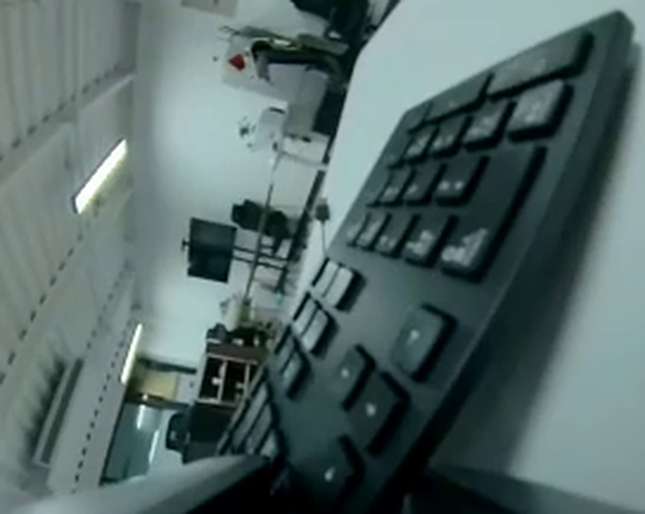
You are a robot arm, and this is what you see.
(1) Give the depth of the spot at (631, 335) relative to the camera. Reply in plain English.
Solution: About 0.09 m from the camera.
(2) For this image, is the spot at (252, 24) less than 1 m away from the camera? True or false?
Solution: False.
(3) Please report the distance between the lens and the spot at (131, 138). Reply in plain English.
Solution: Around 4.48 m.
(4) What's the 3D distance the spot at (252, 24) to the spot at (605, 446)? Reply in plain English.
Solution: Looks like 4.26 m.
(5) Depth to the spot at (605, 446), please. Reply in plain English.
Solution: It's roughly 0.09 m from the lens.
(6) Does the spot at (252, 55) appear closer to the camera than the spot at (582, 399) in this picture? True or false?
Solution: False.
